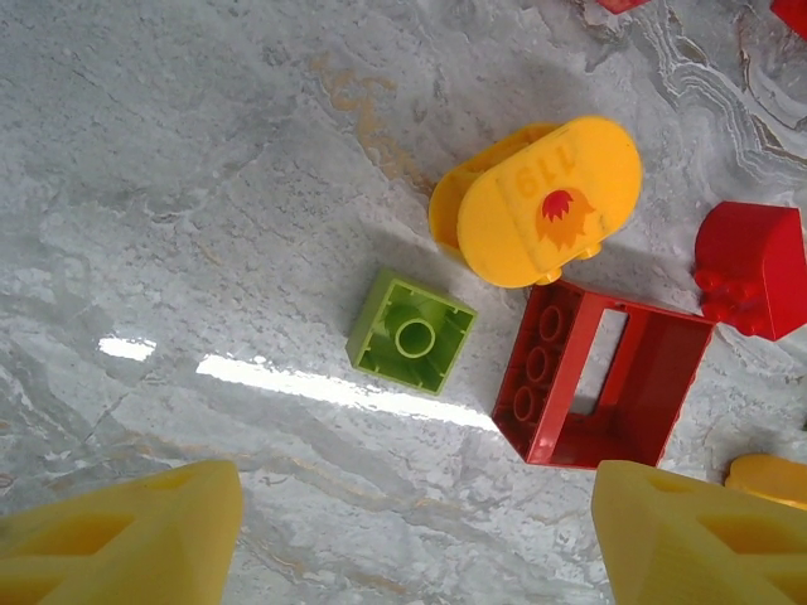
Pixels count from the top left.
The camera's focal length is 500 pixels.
the red brick located at (750,267) left-right relation to gripper:
right
forward gap from the jaw tips along the tool axis to the upturned small green brick located at (412,332) (centimeters):
7.6
the upturned small green brick located at (412,332) side-to-side offset from the jaws (centimeters; use signs: + is right):
-0.1
camera depth of the red brick located at (750,267) (centimeters):
18.0
